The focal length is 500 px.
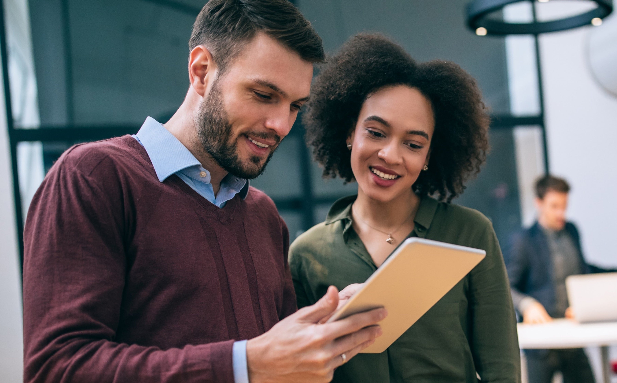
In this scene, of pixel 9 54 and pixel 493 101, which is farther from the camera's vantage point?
pixel 493 101

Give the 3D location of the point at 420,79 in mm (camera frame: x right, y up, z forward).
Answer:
(363, 361, 1616)

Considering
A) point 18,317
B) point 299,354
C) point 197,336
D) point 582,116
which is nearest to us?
point 299,354

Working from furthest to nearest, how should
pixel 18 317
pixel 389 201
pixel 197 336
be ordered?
pixel 18 317 > pixel 389 201 > pixel 197 336

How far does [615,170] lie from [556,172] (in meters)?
0.55

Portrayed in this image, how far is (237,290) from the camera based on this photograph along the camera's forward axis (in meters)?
1.11

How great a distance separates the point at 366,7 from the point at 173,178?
4.31m

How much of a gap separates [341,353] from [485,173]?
463 centimetres

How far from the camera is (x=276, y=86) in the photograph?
45.5 inches

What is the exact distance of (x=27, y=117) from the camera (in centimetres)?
421

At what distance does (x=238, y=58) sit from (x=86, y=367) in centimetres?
70

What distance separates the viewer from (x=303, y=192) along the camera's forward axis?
469 cm

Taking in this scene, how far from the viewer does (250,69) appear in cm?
114

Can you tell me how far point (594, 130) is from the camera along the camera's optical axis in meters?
5.12

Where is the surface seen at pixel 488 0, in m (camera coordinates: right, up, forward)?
(1.08, 1.14, 2.98)

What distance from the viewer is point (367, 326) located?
0.96 m

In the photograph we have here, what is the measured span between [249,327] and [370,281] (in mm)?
389

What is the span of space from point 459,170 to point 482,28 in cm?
195

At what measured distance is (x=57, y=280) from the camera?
0.86m

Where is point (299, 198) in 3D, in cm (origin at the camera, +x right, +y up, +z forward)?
(-8, -7, 470)

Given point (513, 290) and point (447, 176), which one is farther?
point (513, 290)

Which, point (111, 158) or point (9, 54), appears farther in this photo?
point (9, 54)

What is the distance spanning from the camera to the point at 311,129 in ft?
6.25
